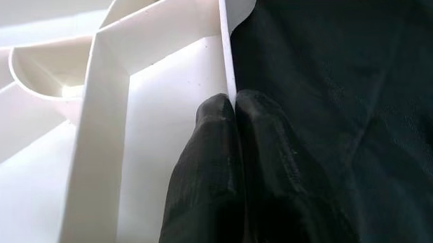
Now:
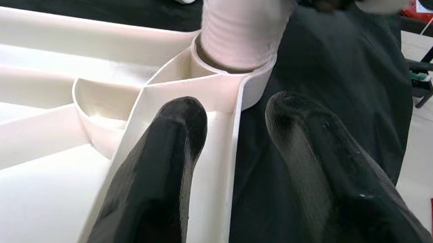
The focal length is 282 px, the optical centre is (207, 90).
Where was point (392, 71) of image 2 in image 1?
out of view
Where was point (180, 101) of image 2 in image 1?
on the gripper
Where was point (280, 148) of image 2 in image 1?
on the gripper
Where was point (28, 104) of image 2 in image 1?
out of view
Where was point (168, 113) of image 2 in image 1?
on the gripper
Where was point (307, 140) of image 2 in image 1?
on the gripper
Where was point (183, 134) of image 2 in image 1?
on the gripper
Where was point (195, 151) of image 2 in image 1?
on the gripper
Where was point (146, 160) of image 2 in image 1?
on the gripper
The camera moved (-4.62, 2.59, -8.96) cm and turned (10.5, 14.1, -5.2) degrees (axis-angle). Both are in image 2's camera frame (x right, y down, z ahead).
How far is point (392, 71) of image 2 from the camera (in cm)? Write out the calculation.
Same point in image 1: out of view, so can't triangulate
Depth ≈ 23.1 cm
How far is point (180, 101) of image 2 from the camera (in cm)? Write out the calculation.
Same point in image 1: it moves with the camera, so can't triangulate
Depth ≈ 9.5 cm
